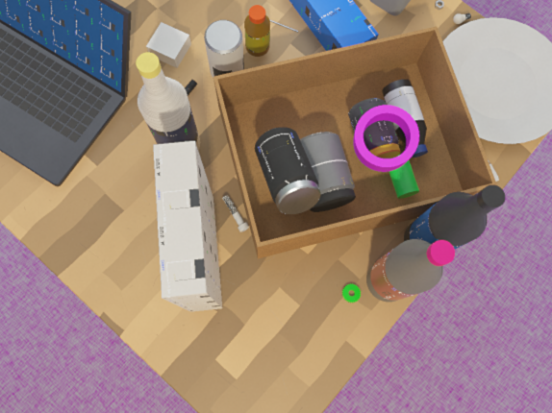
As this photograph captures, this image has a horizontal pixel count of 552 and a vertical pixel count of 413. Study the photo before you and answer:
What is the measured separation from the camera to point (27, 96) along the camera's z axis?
1018 mm

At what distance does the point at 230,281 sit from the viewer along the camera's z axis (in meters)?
0.96

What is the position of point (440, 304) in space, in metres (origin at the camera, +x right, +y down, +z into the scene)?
(0.475, 0.283, 1.586)

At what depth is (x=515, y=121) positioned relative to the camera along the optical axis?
40.91 inches

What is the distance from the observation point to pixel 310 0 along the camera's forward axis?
1019 millimetres

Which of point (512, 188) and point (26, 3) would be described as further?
point (512, 188)

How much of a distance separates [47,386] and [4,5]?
100.2 cm

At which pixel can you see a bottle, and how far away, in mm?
(257, 32), 986 mm

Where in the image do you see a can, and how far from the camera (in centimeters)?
[224, 47], 93.3 centimeters

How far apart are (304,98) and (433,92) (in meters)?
0.24

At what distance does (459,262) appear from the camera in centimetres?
161.8

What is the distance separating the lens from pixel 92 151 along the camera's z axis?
3.311 feet

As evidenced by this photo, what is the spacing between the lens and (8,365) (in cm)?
151.3

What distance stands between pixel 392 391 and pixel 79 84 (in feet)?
3.71

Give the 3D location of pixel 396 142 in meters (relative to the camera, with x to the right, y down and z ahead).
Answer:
(0.208, -0.110, 0.947)

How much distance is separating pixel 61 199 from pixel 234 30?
0.43 meters

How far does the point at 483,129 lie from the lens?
1.02 meters

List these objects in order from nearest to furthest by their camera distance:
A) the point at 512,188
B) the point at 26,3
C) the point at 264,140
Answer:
the point at 264,140, the point at 26,3, the point at 512,188

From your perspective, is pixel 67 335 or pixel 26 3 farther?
pixel 67 335

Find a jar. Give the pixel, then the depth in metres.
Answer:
(288,170), 0.845 metres
